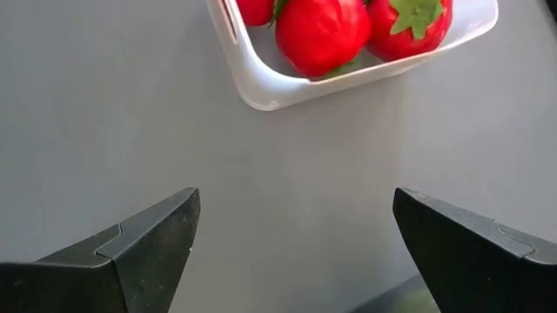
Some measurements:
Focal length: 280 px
How far is the spot at (x=156, y=156) from where the picture was taken, in inches?
Answer: About 8.0 inches
How far from the camera would you say the spot at (x=339, y=155) is, in inches?
Answer: About 9.6 inches
i need the depth for the spot at (x=305, y=200)
(in inches)
Answer: About 9.0 inches
How far is it from the spot at (x=343, y=269) over to the spot at (x=119, y=209), in inches?
Answer: About 6.9 inches
